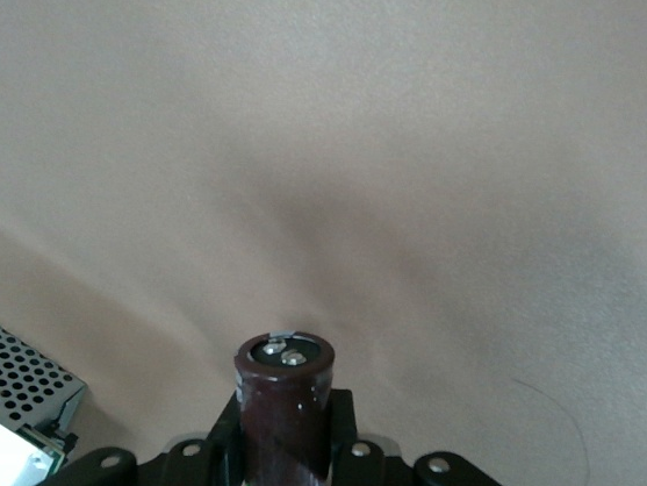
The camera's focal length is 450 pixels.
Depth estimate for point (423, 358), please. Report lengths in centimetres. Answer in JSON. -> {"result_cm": 17.5}
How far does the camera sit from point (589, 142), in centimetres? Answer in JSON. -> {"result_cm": 14.8}
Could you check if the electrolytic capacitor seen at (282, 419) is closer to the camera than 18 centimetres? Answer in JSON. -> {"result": true}
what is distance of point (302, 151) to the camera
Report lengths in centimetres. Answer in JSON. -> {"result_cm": 16.4}
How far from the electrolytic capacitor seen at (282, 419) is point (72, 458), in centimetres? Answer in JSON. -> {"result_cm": 15.5}
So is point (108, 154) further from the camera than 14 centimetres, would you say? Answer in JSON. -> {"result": true}
